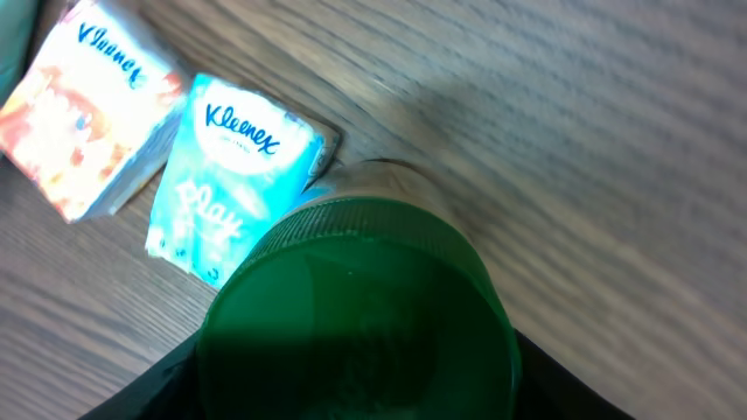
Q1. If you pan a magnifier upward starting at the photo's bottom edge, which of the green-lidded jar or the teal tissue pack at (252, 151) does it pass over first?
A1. The green-lidded jar.

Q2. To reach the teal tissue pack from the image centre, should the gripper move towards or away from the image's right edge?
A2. Away from.

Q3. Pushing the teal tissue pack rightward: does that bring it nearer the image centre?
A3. Yes.

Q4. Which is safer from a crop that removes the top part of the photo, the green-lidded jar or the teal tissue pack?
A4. The green-lidded jar.

